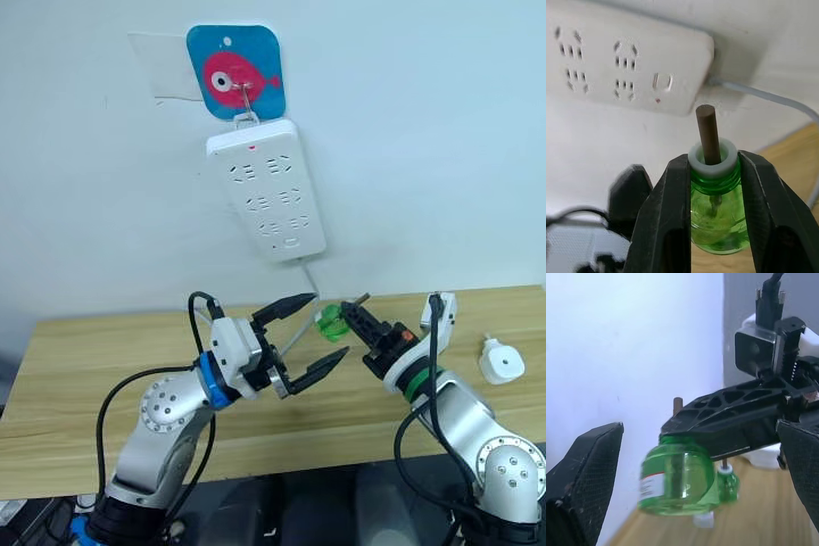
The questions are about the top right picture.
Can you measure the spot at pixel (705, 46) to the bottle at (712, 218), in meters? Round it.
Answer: 0.14 meters
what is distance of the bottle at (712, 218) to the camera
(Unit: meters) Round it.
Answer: 0.10 meters
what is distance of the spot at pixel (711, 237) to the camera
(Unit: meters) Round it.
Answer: 0.10 meters
